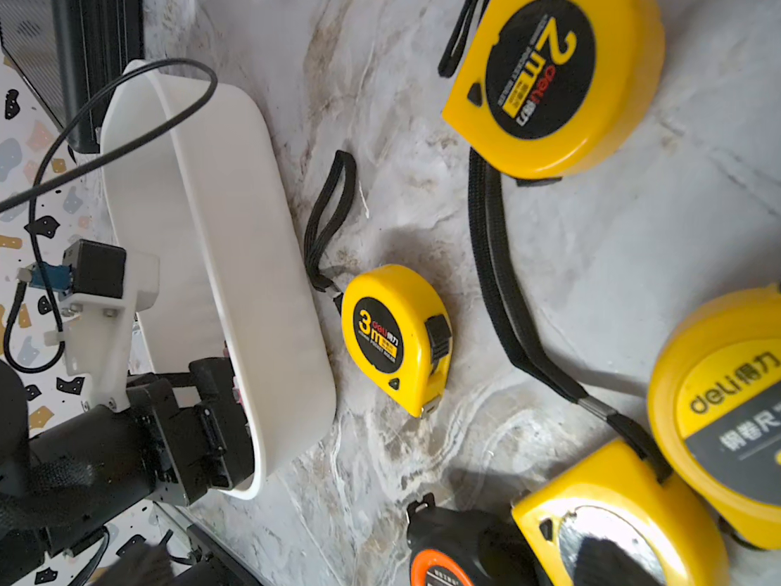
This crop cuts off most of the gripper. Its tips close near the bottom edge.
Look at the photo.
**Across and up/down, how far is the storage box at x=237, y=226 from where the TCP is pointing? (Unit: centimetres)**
left 7.6; up 0.5

